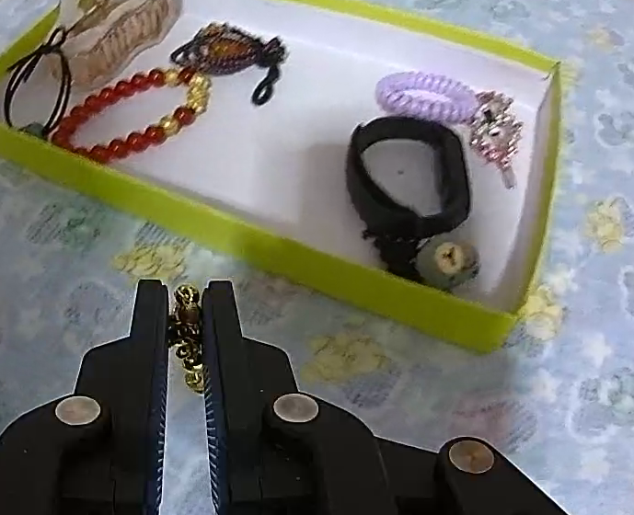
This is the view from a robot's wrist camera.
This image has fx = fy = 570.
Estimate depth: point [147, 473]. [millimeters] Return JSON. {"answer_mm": 74}
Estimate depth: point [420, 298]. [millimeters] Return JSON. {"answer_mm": 200}
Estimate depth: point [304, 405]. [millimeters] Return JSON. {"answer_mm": 87}
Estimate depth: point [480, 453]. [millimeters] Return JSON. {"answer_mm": 78}
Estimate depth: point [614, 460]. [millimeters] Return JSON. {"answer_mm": 192}
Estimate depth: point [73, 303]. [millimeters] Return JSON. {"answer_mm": 217}
